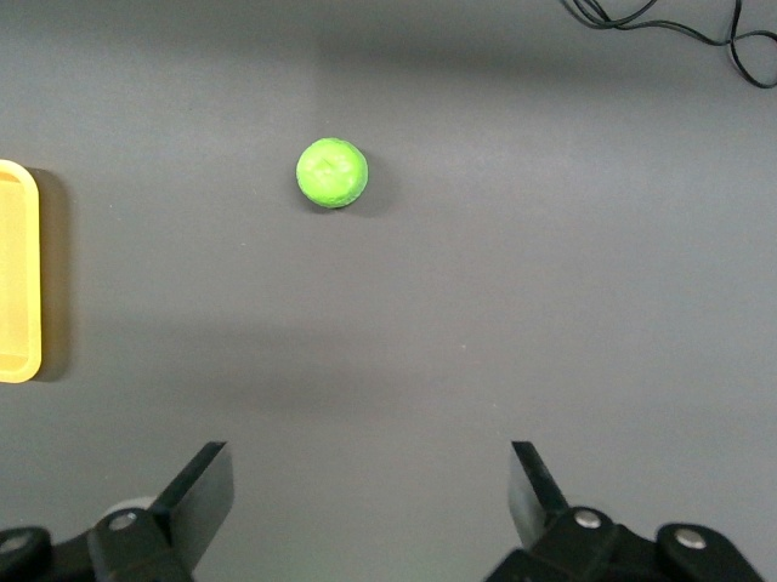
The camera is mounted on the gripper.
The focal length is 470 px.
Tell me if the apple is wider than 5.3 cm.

Yes

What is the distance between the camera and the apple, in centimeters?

47.1 cm

